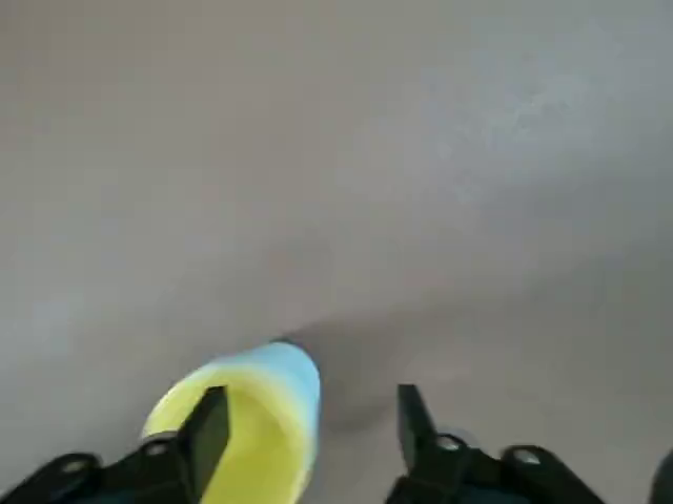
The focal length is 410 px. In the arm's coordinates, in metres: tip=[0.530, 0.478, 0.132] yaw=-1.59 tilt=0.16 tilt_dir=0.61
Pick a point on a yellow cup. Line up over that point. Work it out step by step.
Yellow cup: at (240, 440)
Where the gripper would land: (343, 335)
Offset right in the image ≈ -0.035 m
Offset up in the image ≈ -0.024 m
Image right, in the arm's axes = (cos(yaw), sin(yaw)) = (cos(-1.59), sin(-1.59)) = (-0.019, -1.000)
Image up, in the arm's axes = (-sin(yaw), cos(yaw)) = (1.000, -0.019)
Move = offset right × image right + offset up × image up = -0.035 × (-0.019, -1.000) + (-0.024) × (1.000, -0.019) = (-0.023, 0.035) m
New position = tip + move = (0.530, 0.478) + (-0.023, 0.035) = (0.507, 0.513) m
Length of the move = √((-0.023)² + 0.035²) = 0.042 m
Lined up already (within 0.02 m)? 0.042 ≥ 0.02, so no
